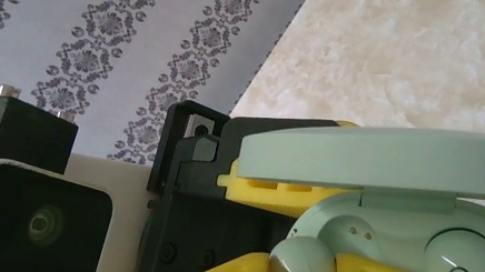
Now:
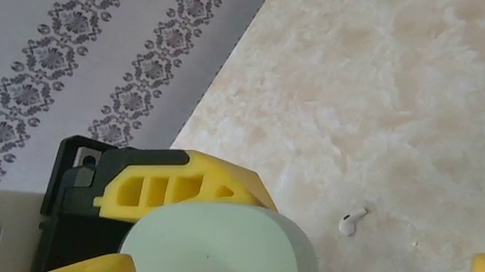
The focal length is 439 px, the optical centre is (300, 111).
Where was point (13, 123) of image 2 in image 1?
[74, 90]
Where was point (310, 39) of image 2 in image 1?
[381, 6]
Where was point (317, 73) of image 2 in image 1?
[389, 44]
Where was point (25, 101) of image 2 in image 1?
[84, 67]
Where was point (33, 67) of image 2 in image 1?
[93, 32]
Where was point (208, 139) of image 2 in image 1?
[267, 111]
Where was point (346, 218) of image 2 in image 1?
hidden
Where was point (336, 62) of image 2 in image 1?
[411, 32]
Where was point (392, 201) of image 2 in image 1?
hidden
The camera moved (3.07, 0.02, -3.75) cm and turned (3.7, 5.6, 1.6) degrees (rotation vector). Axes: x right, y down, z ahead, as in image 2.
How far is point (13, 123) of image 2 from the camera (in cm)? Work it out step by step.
Same point in image 1: (74, 90)
Lens distortion: small
Without the rotation = (74, 90) rotated by (-3.7, -5.6, -1.6) degrees = (17, 125)
Parallax in x = 17 - 13 = 4 px, too small to triangulate
Estimated depth ≈ 59.3 cm
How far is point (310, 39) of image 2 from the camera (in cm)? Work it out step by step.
Same point in image 1: (381, 6)
Lens distortion: small
Without the rotation = (381, 6) rotated by (-3.7, -5.6, -1.6) degrees = (334, 35)
Parallax in x = 334 - 310 = 24 px
Pixels from centre = 334 - 300 = 34 px
Depth = (focal length × move right - pixels from centre × move ahead) / parallax = (439 × 3.07 - 34 × (-3.75)) / 24 = (1347.73 - (-127.5)) / 24 = 1475.23 / 24 = 61.5 cm
